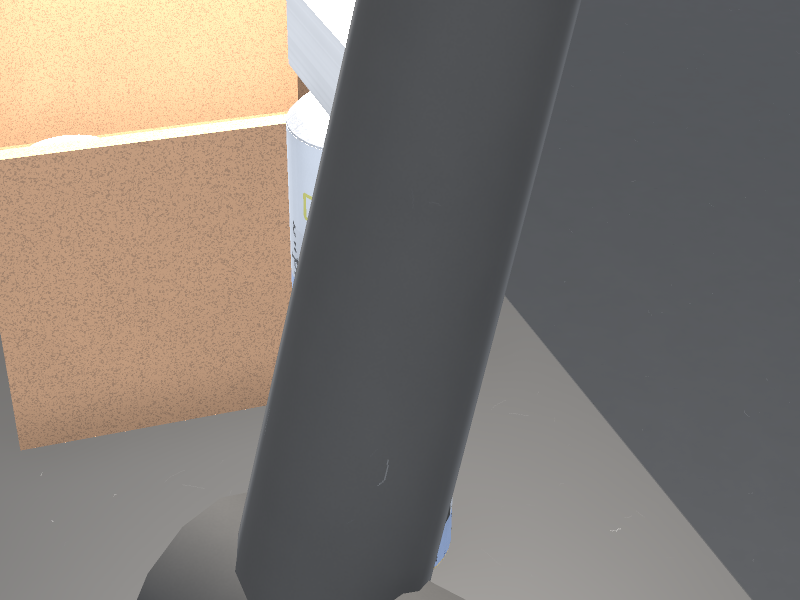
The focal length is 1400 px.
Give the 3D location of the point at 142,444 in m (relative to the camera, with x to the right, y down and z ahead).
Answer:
(-0.138, 0.077, 0.748)

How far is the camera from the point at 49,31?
1.009 meters

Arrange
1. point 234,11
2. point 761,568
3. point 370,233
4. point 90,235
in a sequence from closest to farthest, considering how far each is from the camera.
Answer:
1. point 370,233
2. point 90,235
3. point 234,11
4. point 761,568

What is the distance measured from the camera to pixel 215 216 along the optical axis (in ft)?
2.321

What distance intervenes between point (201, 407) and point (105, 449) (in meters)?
0.057

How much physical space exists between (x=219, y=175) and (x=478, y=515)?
0.702 feet

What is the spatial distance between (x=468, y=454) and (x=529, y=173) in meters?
0.399

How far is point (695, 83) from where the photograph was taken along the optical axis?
3.513m

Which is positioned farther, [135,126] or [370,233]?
[135,126]

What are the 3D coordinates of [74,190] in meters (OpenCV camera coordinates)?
(-0.157, -0.053, 0.676)

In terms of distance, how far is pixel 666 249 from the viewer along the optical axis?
2.807 meters

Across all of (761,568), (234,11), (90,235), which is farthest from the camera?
(761,568)

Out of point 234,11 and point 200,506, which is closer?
point 200,506

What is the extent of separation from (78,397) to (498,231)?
431 mm

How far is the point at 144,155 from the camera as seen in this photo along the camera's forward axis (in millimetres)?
678

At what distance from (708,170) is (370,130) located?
2.852 meters

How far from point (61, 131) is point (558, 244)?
1859 millimetres

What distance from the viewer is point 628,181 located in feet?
10.027

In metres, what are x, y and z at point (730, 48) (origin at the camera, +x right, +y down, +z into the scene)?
(0.878, -0.668, 3.711)

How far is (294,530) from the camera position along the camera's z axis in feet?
1.225

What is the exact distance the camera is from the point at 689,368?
2455 millimetres

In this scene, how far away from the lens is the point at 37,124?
3.421ft

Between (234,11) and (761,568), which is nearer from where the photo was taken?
(234,11)
